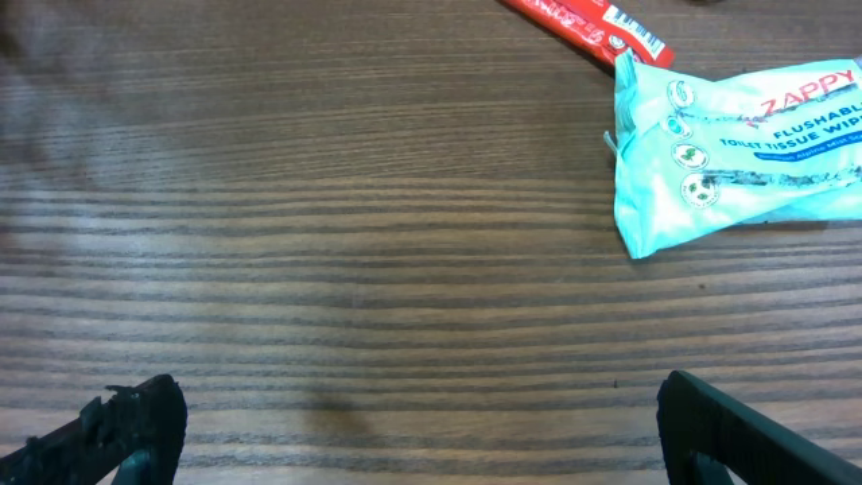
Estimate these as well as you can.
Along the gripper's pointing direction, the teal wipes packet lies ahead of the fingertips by 103 millimetres.
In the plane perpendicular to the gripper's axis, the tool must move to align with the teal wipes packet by 125 millimetres right and 31 millimetres up.
